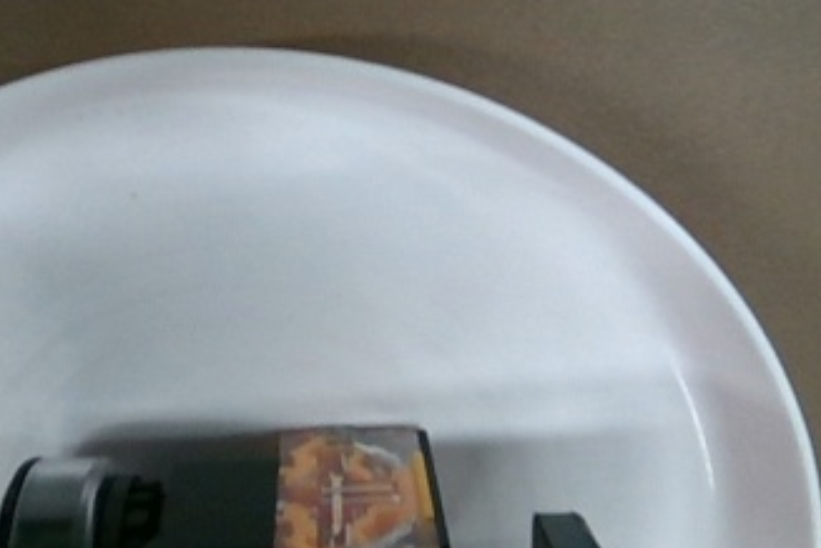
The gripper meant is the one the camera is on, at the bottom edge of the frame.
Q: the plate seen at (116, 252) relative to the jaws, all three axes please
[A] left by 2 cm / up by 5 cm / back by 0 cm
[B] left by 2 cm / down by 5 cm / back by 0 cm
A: [A]
